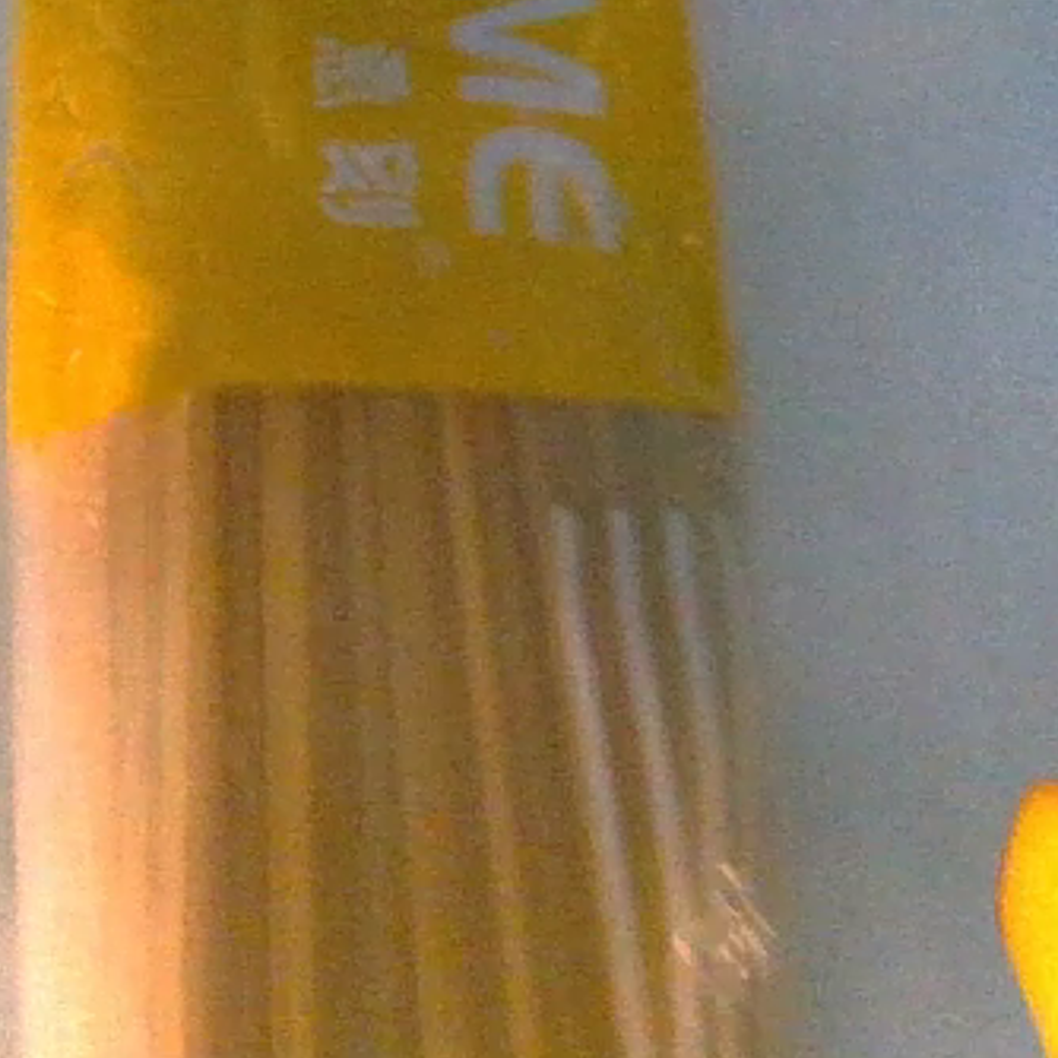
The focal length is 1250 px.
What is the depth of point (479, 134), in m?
0.124
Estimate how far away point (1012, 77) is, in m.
0.163
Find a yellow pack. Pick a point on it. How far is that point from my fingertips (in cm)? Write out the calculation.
Where the fingertips would meet: at (384, 853), depth ≈ 9.3 cm
Yellow pack: at (356, 102), depth ≈ 12.4 cm
Forward = object depth - fingertip depth = 12.4 - 9.3 = 3.1 cm
Right of the fingertips ≈ -0.2 cm
Down from the fingertips ≈ -6.4 cm
Straight-line distance = sqrt(forward^2 + right^2 + down^2) = sqrt(3.1^2 + (-0.2)^2 + (-6.4)^2) = 7.1 cm
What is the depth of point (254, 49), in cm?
12.7
